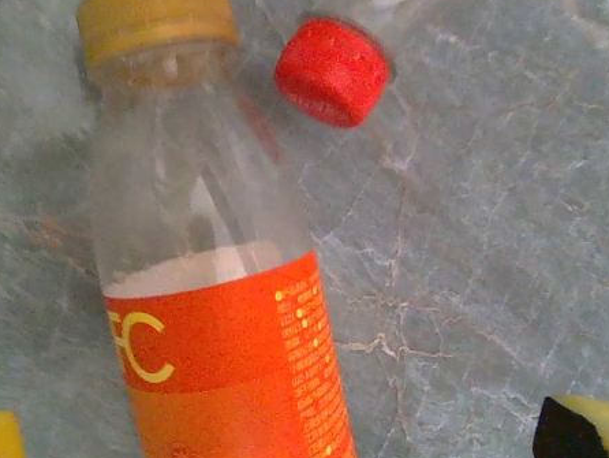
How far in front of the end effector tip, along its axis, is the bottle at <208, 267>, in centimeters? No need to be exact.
4cm or so.
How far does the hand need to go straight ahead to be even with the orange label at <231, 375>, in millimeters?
That'd be 25mm.
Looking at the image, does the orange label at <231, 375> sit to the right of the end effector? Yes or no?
no
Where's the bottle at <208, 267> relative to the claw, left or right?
From what I can see, left.
